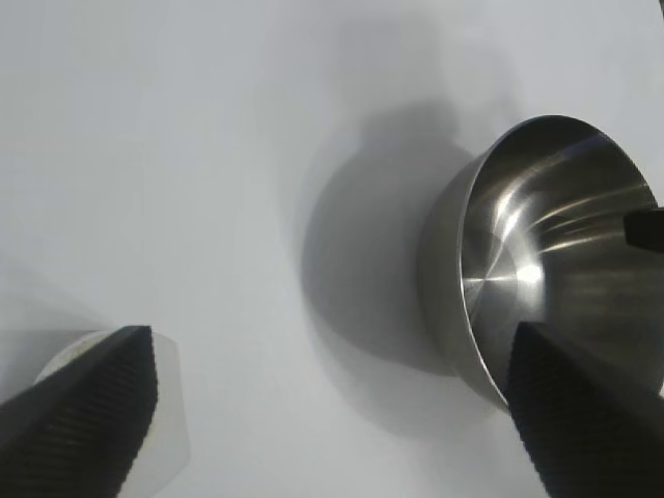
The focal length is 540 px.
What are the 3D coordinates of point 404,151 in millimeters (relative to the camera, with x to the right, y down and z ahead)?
(52, -66, 427)

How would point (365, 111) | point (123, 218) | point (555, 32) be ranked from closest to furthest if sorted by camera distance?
1. point (123, 218)
2. point (365, 111)
3. point (555, 32)

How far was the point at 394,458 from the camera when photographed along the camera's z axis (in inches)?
15.10

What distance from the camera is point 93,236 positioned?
30.7cm

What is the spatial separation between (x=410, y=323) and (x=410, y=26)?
0.802 feet

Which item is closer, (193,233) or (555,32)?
(193,233)

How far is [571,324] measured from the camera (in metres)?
0.42

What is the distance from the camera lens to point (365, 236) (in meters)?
0.40

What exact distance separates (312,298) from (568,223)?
21.3cm

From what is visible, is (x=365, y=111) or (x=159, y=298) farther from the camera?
(x=365, y=111)

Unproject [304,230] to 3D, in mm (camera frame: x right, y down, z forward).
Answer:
(-24, -3, 374)

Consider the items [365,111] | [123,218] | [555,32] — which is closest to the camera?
[123,218]

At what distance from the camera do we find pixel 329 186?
1.276 feet

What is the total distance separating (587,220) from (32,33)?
39.6cm

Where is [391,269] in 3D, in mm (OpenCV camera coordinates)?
(40, 26, 407)

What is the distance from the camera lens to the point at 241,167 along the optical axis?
0.36m

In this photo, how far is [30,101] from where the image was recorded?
299 mm

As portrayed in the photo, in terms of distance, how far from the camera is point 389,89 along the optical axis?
1.405 ft

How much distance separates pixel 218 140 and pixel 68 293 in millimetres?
129

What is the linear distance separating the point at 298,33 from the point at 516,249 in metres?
0.24

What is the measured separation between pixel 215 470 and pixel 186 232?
0.475ft

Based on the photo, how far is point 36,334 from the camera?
0.941ft

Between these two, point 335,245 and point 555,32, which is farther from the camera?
point 555,32
